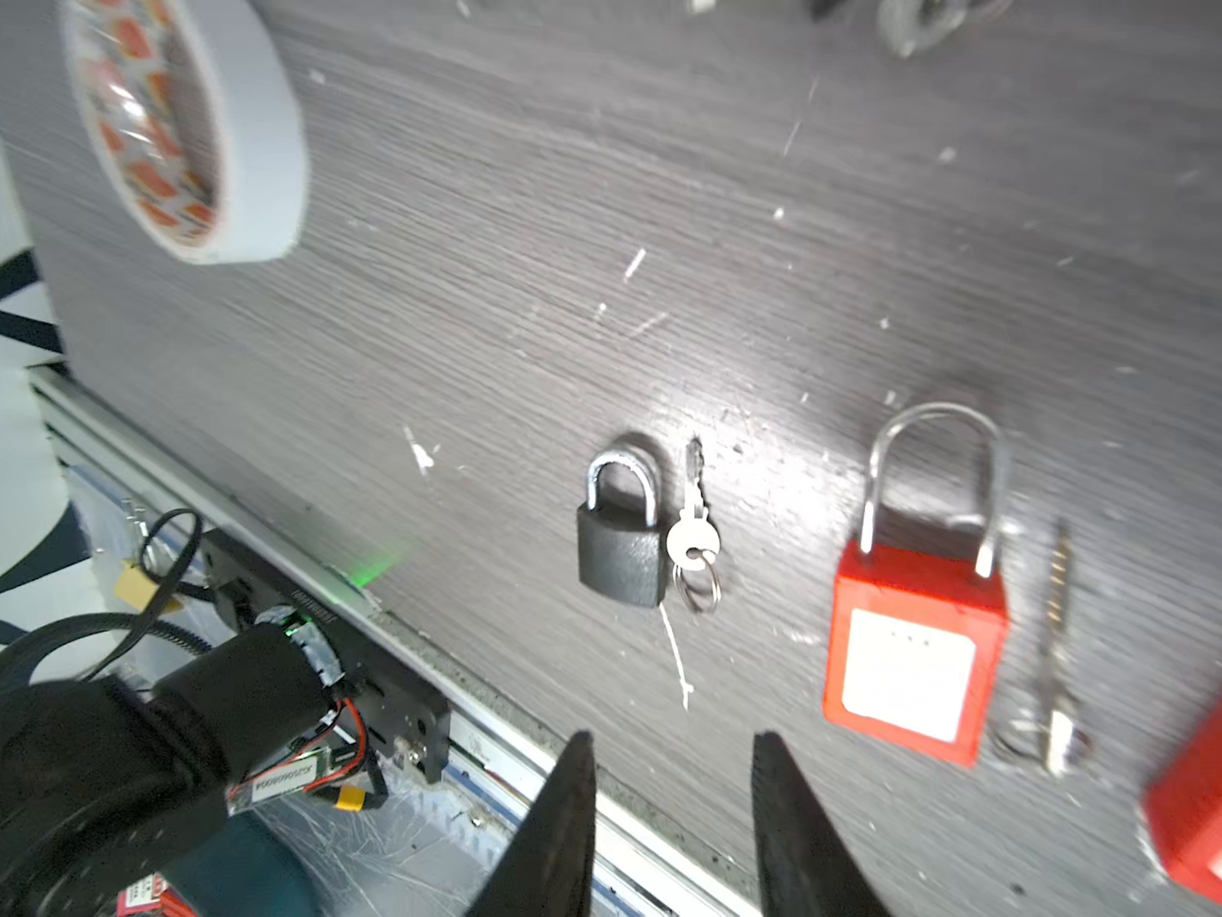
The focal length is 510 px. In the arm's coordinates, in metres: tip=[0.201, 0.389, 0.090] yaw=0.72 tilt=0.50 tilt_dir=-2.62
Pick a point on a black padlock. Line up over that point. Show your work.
Black padlock: at (622, 539)
Going straight down, the gripper lands at: (789, 553)
Offset right in the picture: about -0.052 m
Offset up in the picture: about -0.001 m
Picture right, in the arm's axes = (cos(yaw), sin(yaw)) = (cos(0.72), sin(0.72)) = (0.752, 0.659)
Picture up, in the arm's axes = (-sin(yaw), cos(yaw)) = (-0.659, 0.752)
Move = offset right * picture right + offset up * picture up = -0.052 * (0.752, 0.659) + (-0.001) * (-0.659, 0.752) = (-0.038, -0.035) m
New position = tip + move = (0.201, 0.389) + (-0.038, -0.035) = (0.163, 0.354) m
Length of the move = sqrt((-0.038)^2 + (-0.035)^2) = 0.052 m
Lined up before moving (within 0.02 m)? 0.052 >= 0.02, so no
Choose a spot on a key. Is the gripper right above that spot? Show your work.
Key: at (693, 542)
Going straight down, the gripper lands at: (789, 553)
Offset right in the picture: about -0.030 m
Offset up in the picture: about -0.001 m
Picture right, in the arm's axes = (cos(yaw), sin(yaw)) = (cos(0.72), sin(0.72)) = (0.752, 0.659)
Picture up, in the arm's axes = (-sin(yaw), cos(yaw)) = (-0.659, 0.752)
Move = offset right * picture right + offset up * picture up = -0.030 * (0.752, 0.659) + (-0.001) * (-0.659, 0.752) = (-0.022, -0.021) m
New position = tip + move = (0.201, 0.389) + (-0.022, -0.021) = (0.179, 0.368) m
Length of the move = sqrt((-0.022)^2 + (-0.021)^2) = 0.030 m
Lined up (within 0.02 m)? 0.030 >= 0.02, so no
